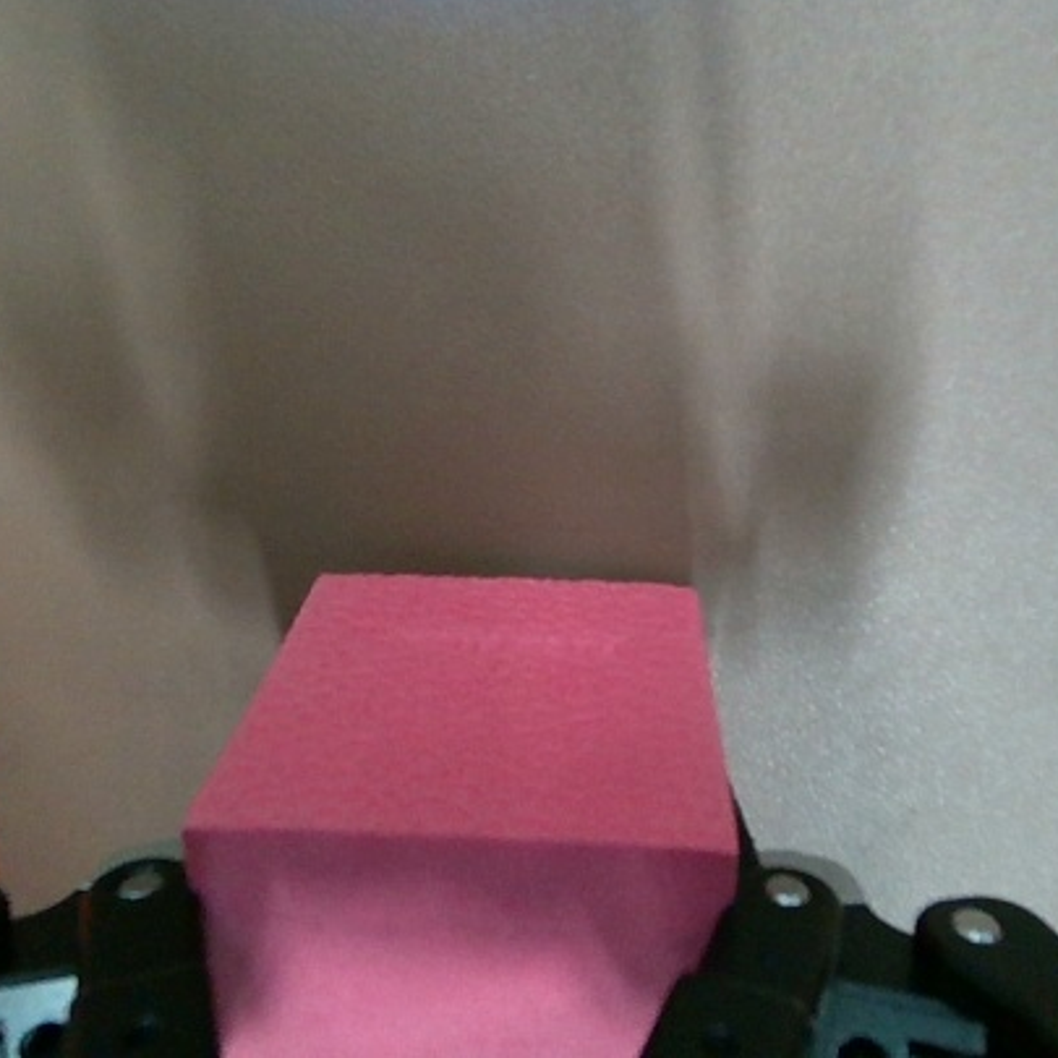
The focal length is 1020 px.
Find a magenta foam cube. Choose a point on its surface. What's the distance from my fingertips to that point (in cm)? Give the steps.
Where the fingertips would meet: pixel (495, 825), depth: about 16.4 cm
Magenta foam cube: pixel (461, 829), depth: about 10.6 cm
Forward = object depth - fingertip depth = 10.6 - 16.4 = -5.8 cm
Right of the fingertips: about 0.0 cm
Down from the fingertips: about -2.2 cm
Distance = sqrt(forward^2 + right^2 + down^2) = sqrt((-5.8)^2 + 0.0^2 + (-2.2)^2) = 6.2 cm
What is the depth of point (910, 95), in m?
0.133
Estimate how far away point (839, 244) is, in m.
0.141
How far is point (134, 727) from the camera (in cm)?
18.5
